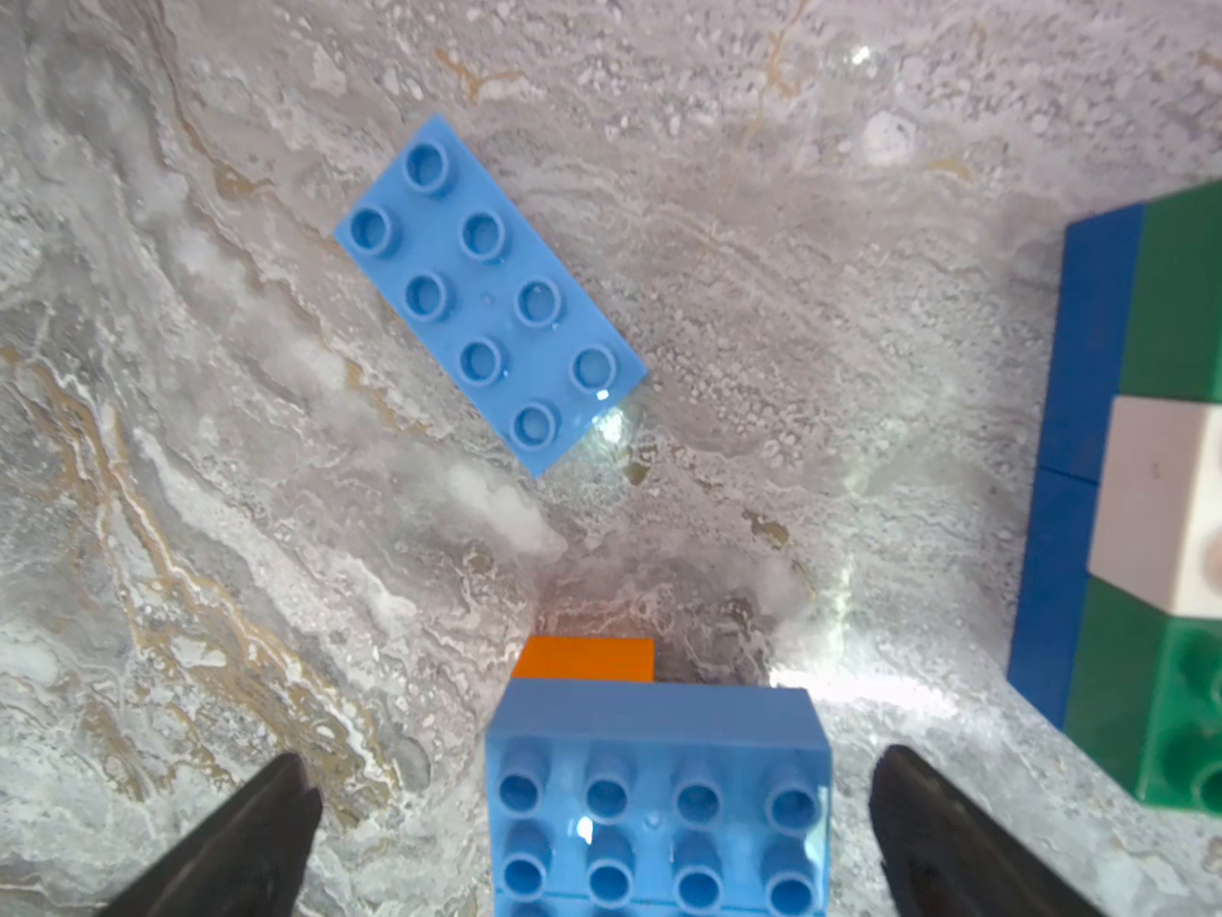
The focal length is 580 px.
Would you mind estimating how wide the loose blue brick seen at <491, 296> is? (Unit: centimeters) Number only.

3.1

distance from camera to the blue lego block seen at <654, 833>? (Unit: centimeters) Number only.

10.4

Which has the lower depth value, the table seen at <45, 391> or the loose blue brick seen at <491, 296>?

loose blue brick

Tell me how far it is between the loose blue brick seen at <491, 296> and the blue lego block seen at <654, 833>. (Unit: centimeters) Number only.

9.9

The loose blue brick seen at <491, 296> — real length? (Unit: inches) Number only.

2.5

